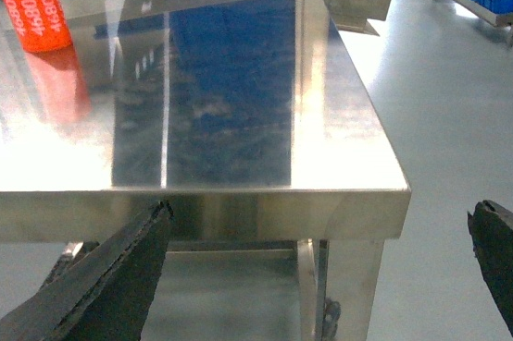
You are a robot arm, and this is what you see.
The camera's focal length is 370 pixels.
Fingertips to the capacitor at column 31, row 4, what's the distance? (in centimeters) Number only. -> 39
